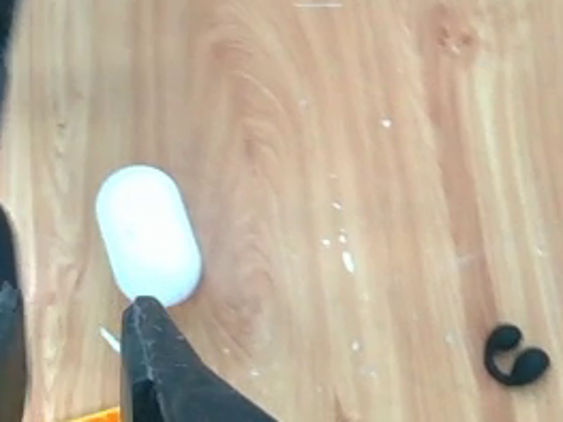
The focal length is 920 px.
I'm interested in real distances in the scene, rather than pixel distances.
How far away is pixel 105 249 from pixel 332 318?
0.108 meters

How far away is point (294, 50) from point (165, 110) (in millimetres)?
70

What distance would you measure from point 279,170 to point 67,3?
0.467ft

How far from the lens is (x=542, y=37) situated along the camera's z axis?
18.35 inches

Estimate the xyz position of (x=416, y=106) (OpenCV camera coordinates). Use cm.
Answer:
(6.1, -5.0, 45.3)

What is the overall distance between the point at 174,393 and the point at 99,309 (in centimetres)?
32.9

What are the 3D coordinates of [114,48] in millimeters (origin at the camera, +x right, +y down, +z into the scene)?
(-85, -83, 459)

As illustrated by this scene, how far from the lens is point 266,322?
1.376 ft

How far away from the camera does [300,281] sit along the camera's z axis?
426 mm

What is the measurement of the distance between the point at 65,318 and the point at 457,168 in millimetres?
193

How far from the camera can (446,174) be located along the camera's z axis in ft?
1.456

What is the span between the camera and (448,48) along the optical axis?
0.463m

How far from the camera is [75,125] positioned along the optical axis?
0.446 m

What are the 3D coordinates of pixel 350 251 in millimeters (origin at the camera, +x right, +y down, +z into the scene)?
(29, 18, 431)

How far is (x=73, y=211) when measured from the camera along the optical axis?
43.2 cm

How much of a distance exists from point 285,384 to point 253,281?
0.048m

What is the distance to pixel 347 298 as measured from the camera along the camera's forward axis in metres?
0.424

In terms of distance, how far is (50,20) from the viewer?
18.21 inches
